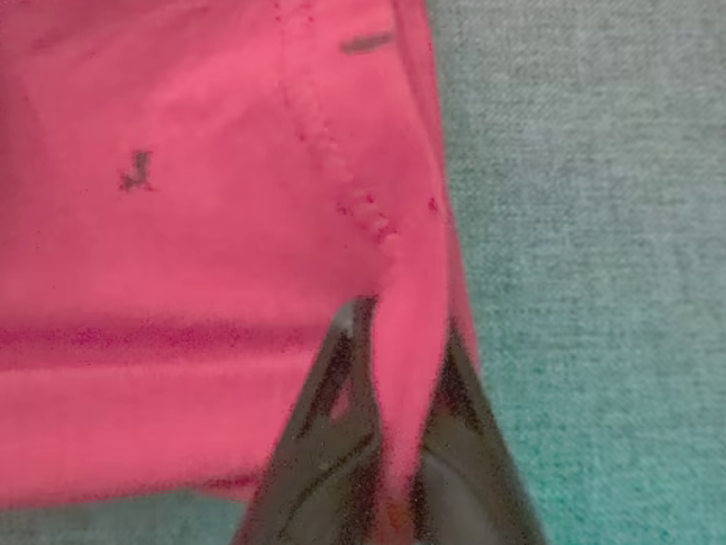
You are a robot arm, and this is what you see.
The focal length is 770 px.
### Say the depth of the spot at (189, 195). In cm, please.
11.4 cm

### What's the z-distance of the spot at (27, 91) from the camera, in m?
0.119 m

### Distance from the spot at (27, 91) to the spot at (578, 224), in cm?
8.8 cm

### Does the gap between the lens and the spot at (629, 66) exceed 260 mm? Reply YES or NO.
NO

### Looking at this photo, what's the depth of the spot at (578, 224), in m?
0.120 m

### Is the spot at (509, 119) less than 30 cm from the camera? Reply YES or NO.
YES

